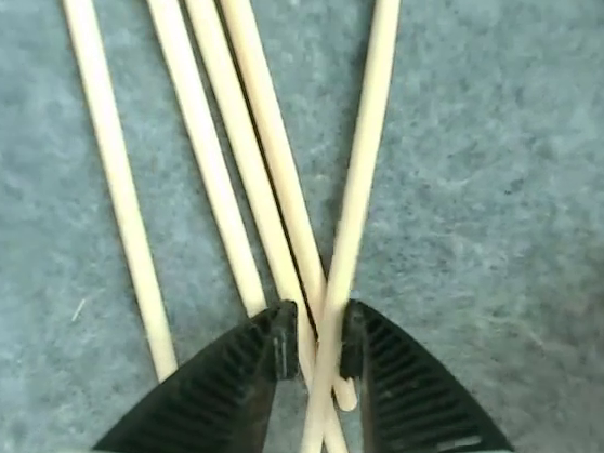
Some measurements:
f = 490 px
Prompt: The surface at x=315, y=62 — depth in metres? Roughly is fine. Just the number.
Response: 0.11

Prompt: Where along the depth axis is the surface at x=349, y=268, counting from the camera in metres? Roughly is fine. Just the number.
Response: 0.12

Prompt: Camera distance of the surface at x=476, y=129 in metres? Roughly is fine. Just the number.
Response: 0.11

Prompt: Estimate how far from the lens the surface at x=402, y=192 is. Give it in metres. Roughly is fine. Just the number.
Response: 0.12

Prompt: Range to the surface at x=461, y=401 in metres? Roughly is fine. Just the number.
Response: 0.09

